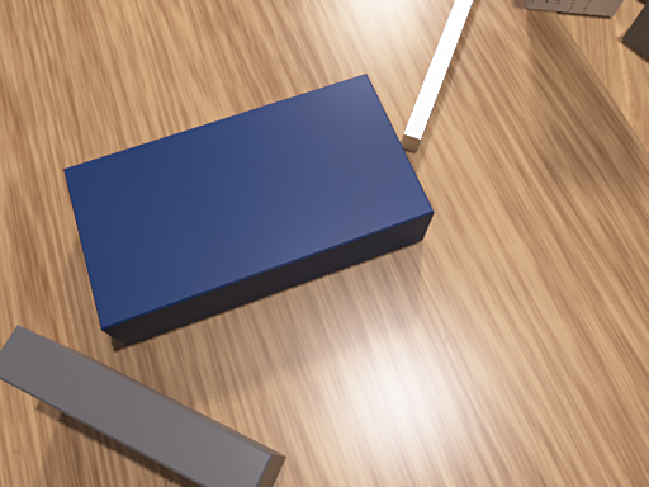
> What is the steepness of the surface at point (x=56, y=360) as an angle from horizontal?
approx. 0°
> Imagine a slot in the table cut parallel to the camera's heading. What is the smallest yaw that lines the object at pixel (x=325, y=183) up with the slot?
approx. 70°
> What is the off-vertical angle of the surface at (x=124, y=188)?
approx. 90°
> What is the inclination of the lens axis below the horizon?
approx. 69°
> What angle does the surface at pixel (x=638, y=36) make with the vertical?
approx. 0°
